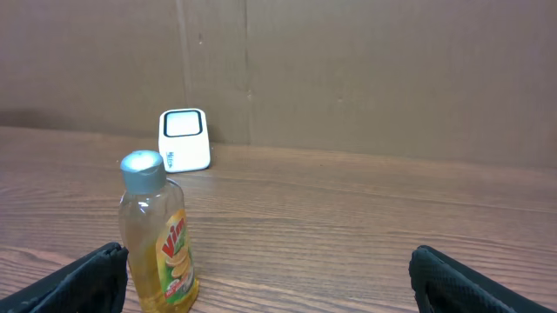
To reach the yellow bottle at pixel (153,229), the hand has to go left.
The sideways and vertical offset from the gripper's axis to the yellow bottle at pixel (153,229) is 10 cm to the left and 8 cm down.
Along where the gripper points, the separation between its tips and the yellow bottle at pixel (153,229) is 11 cm.
